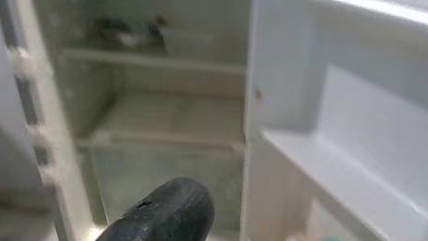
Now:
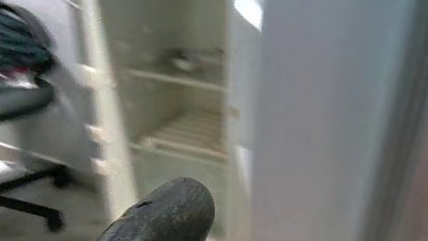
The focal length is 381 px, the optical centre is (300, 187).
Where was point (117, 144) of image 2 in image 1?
[64, 143]
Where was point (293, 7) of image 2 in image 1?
out of view
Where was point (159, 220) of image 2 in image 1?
on the gripper
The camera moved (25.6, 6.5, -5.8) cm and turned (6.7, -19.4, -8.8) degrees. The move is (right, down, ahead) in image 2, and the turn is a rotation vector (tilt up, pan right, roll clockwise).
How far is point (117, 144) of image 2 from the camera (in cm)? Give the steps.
Same point in image 1: (64, 143)
Lens distortion: small
With the camera's turn undone = (64, 143) rotated by (-6.7, 19.4, 8.8) degrees = (222, 169)
Parallax in x = 222 − 117 = 105 px
Pixels from centre = 222 − 300 = -78 px
Depth = (focal length × move right − pixels from centre × move ahead) / parallax = (381 × 25.6 − (-78) × (-5.8)) / 105 = (9753.6 − 452.4) / 105 = 9301.2 / 105 = 88.6 cm
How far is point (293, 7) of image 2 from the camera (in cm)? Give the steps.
Same point in image 1: out of view, so can't triangulate
Depth ≈ 19.6 cm
